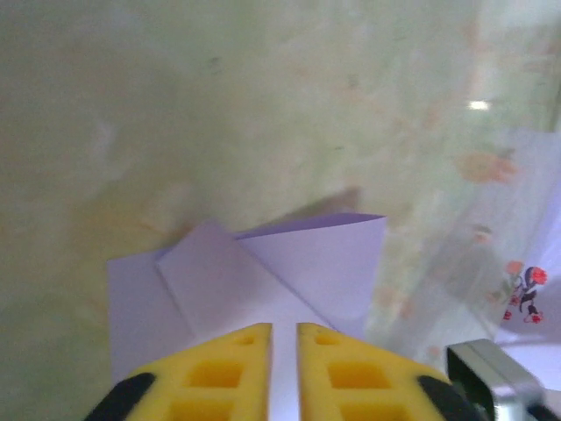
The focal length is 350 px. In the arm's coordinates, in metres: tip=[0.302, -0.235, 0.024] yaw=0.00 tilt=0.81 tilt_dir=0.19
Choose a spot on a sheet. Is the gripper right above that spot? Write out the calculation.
Sheet: pixel (289, 263)
Going straight down, the gripper lands at: (259, 301)
Offset right in the picture ≈ 0.006 m
Offset up in the picture ≈ 0.013 m
Picture right, in the arm's axes = (cos(yaw), sin(yaw)) = (cos(0.00), sin(0.00)) = (1.000, 0.000)
Picture up, in the arm's axes = (-sin(yaw), cos(yaw)) = (0.000, 1.000)
Move = offset right × picture right + offset up × picture up = 0.006 × (1.000, 0.000) + 0.013 × (0.000, 1.000) = (0.006, 0.013) m
Target = tip + move = (0.302, -0.235) + (0.006, 0.013) = (0.308, -0.222) m
Length of the move = √(0.006² + 0.013²) = 0.014 m
Lined up (within 0.02 m)? 0.014 < 0.02, so yes
